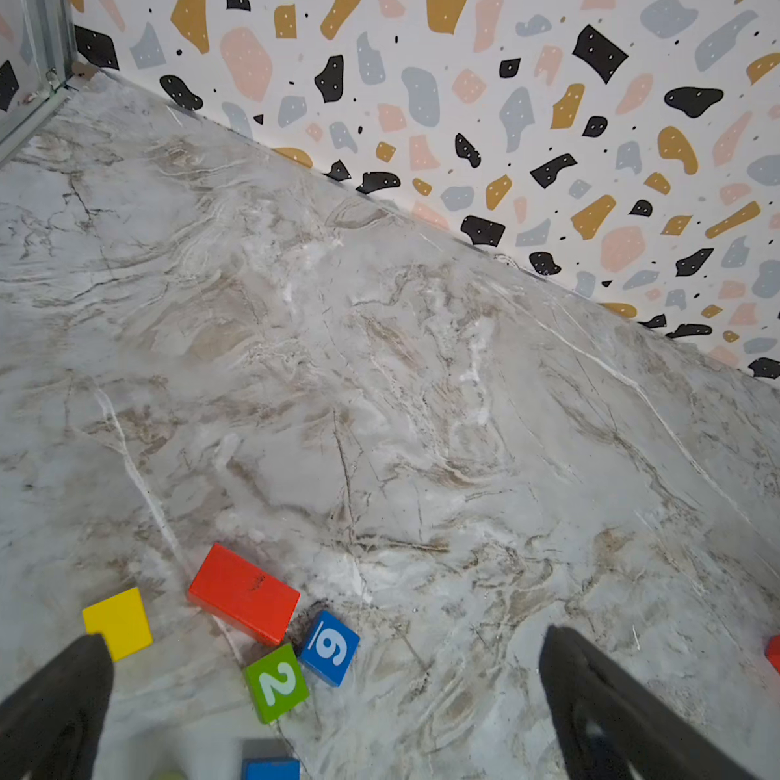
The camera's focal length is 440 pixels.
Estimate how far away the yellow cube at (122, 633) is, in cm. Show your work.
Real size ≈ 3.1 cm
Opposite edges: (108, 599), (131, 654)
Apparent size = √((131 - 108)² + (654 - 599)²) = 60 px
Depth = focal length × real size / apparent size = 440 × 3.1 / 60 = 22.7 cm
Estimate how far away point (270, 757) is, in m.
0.25
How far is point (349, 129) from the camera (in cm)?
51.1
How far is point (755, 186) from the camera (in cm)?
48.7
